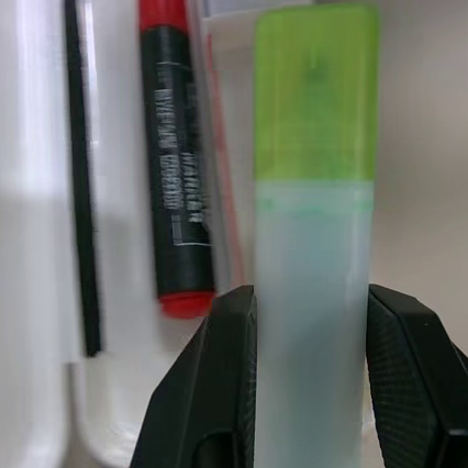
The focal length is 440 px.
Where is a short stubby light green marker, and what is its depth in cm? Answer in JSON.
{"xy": [315, 52], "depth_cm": 9.0}
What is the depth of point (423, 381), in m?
0.06
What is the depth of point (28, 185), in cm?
15.7
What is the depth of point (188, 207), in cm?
13.8
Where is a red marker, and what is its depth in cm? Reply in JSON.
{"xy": [180, 235], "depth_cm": 13.2}
